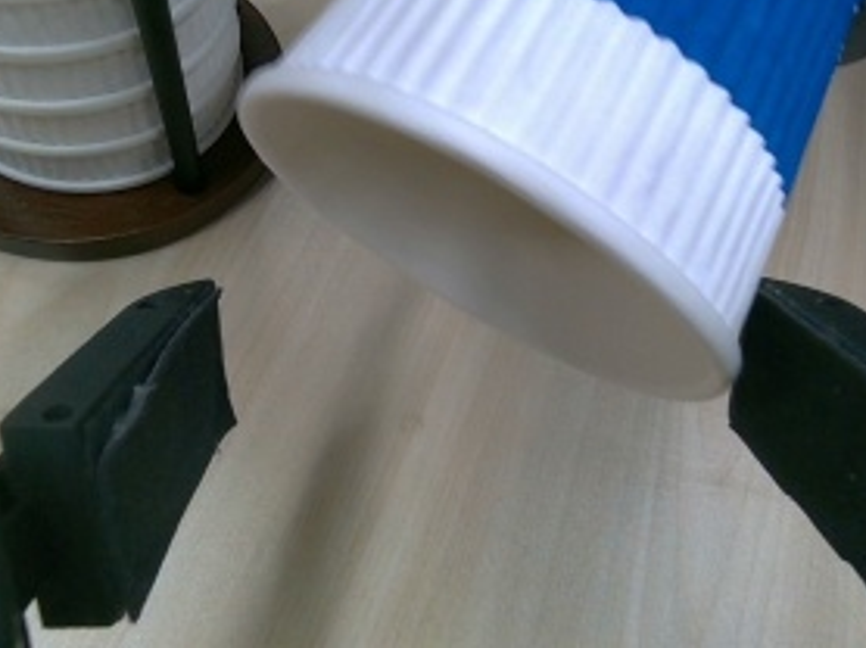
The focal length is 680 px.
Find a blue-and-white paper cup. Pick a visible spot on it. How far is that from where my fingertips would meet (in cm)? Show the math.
Where the fingertips would meet: at (472, 318), depth ≈ 11.4 cm
Blue-and-white paper cup: at (537, 110), depth ≈ 6.5 cm
Forward = object depth - fingertip depth = 6.5 - 11.4 = -4.9 cm
Right of the fingertips ≈ 0.2 cm
Down from the fingertips ≈ -2.3 cm
Straight-line distance = √(forward² + right² + down²) = √((-4.9)² + 0.2² + (-2.3)²) = 5.4 cm
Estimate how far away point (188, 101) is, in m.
0.15
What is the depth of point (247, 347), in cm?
17.1
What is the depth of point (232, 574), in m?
0.14
